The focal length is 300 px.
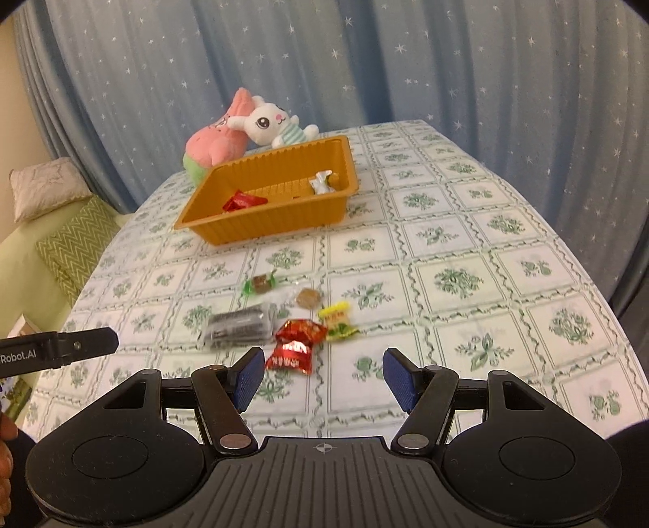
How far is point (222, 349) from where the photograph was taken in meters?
0.309

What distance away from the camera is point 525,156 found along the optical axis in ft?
2.383

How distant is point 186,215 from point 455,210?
403 mm

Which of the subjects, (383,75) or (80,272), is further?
(80,272)

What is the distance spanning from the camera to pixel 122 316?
1.274 feet

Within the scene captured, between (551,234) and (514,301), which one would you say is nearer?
(514,301)

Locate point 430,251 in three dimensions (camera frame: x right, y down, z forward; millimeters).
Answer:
(129, -36, 351)

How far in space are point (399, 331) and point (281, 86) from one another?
85.7 centimetres

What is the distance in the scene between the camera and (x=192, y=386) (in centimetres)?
8.2

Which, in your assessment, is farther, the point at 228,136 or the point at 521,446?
the point at 228,136

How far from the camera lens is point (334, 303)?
0.323m

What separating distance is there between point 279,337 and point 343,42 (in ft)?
2.451

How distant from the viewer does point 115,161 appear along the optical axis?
113.5 cm

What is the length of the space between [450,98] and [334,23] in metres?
0.399

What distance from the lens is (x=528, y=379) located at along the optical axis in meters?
0.206

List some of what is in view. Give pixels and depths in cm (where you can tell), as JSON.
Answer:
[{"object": "silver-wrapped sweet", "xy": [322, 182], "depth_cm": 47.4}, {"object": "brown clear-wrapped candy", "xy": [308, 298]}, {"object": "white bunny plush", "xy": [271, 123], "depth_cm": 59.3}, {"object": "black packet", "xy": [239, 326], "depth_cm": 29.8}, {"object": "yellow packet", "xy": [338, 320], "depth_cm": 29.1}, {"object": "green-wrapped candy", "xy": [261, 283], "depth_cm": 35.3}]

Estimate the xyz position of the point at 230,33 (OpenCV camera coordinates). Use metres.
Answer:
(-0.285, -0.752, 0.660)

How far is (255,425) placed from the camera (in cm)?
23.8
